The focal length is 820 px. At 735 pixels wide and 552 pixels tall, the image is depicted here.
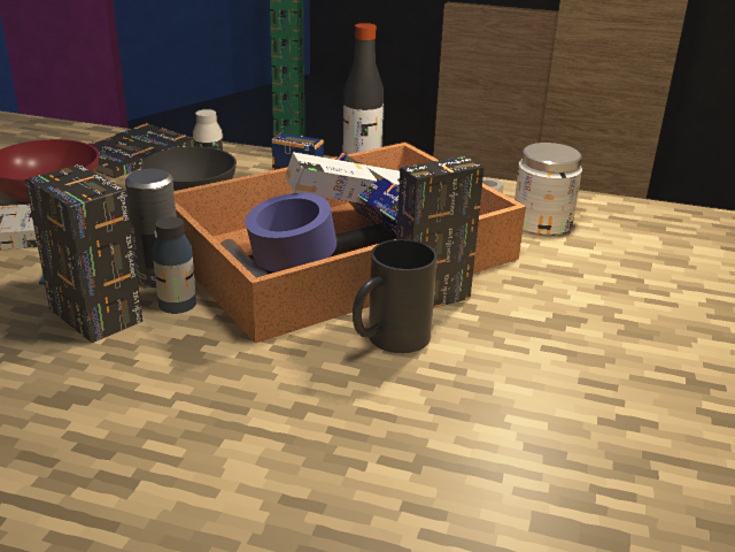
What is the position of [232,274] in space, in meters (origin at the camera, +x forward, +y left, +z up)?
(0.891, 0.146, 0.002)

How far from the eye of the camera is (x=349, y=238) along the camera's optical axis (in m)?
1.05

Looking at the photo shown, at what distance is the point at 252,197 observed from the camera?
1104 millimetres

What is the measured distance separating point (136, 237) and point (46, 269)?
106 millimetres

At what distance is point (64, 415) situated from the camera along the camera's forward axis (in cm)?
77.3

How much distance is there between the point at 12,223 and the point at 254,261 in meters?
0.34

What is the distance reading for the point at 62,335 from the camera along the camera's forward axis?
0.89 metres

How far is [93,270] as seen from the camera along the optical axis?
84.5 cm

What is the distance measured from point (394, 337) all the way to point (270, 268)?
186 millimetres

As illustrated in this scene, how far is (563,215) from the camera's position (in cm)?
111.5

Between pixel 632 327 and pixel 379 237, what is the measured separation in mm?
335

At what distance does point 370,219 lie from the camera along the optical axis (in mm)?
1127

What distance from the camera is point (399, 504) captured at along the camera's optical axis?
68.7 centimetres

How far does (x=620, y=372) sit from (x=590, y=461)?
152mm

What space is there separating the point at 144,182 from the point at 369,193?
0.28 metres

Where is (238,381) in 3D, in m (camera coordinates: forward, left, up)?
(0.827, 0.130, -0.106)

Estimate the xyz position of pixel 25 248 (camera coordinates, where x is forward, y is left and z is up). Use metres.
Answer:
(1.058, 0.441, 0.035)

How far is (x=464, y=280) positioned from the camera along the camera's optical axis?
0.96 meters
